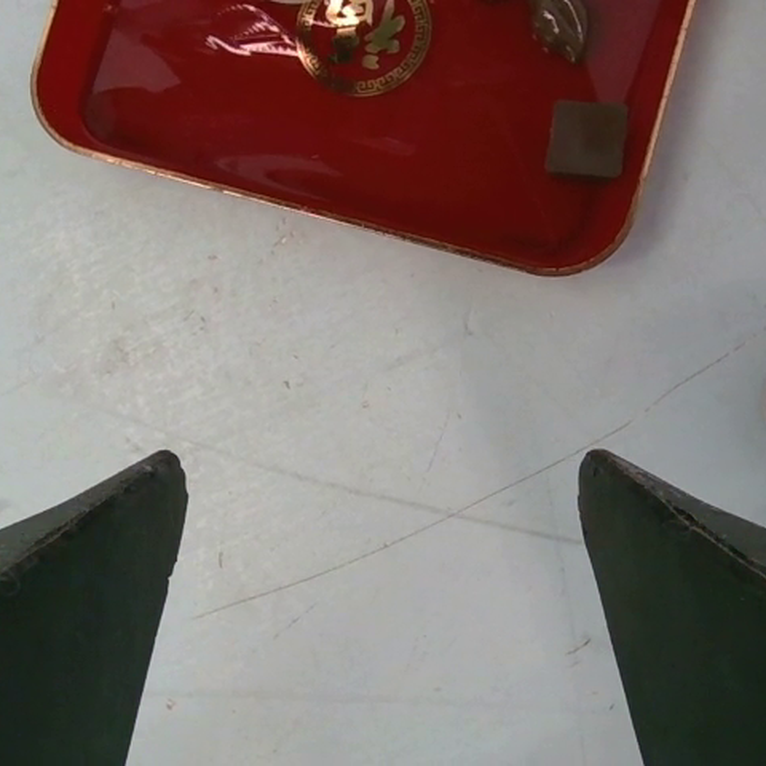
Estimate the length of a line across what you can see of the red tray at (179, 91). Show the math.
Physical size ≈ 23.1 cm
Edge pixels: (55, 137), (655, 137)
Size in pixels = 655 − 55 = 600 px
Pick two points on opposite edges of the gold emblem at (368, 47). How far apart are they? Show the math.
Physical size ≈ 5.2 cm
Edge pixels: (299, 47), (426, 47)
Size in pixels = 426 − 299 = 127 px
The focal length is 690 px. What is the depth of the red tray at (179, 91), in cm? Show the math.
Depth = focal length × physical size / size in pixels = 690 × 23.1 / 600 = 26.6 cm
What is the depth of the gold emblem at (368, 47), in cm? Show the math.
Depth = focal length × physical size / size in pixels = 690 × 5.2 / 127 = 28.3 cm
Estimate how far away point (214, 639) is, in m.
0.278
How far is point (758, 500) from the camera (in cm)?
26.1
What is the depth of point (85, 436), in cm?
28.6
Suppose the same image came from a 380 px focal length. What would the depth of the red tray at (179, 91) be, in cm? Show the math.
Depth = focal length × physical size / size in pixels = 380 × 23.1 / 600 = 14.6 cm
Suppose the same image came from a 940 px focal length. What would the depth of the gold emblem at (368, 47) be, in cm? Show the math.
Depth = focal length × physical size / size in pixels = 940 × 5.2 / 127 = 38.5 cm
